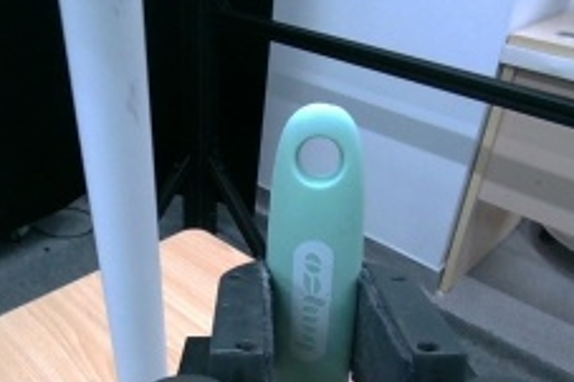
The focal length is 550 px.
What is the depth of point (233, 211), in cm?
160.8
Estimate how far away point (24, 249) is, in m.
1.683
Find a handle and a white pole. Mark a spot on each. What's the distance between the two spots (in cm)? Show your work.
Handle: at (312, 302), depth ≈ 10.1 cm
White pole: at (112, 183), depth ≈ 14.7 cm
Offset across the image ≈ 5.7 cm
Depth offset = 14.7 − 10.1 = 4.6 cm
Total distance = √(offset across the image² + depth offset²) = √(5.7² + 4.6²) = 7.3 cm
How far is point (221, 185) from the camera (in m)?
1.609
